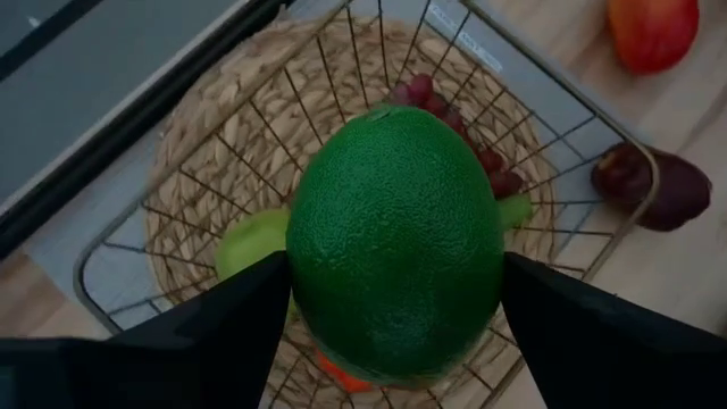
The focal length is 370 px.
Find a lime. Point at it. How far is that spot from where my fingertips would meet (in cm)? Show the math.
Where the fingertips would meet: pixel (400, 272), depth ≈ 11.0 cm
Lime: pixel (395, 241), depth ≈ 8.7 cm
Ahead = object depth − fingertip depth = 8.7 − 11.0 = -2.3 cm
Right of the fingertips ≈ -0.3 cm
Down from the fingertips ≈ -1.1 cm
Total distance = √(ahead² + right² + down²) = √((-2.3)² + (-0.3)² + (-1.1)²) = 2.6 cm
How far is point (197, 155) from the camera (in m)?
0.33
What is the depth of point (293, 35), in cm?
35.4
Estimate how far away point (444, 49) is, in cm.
35.9
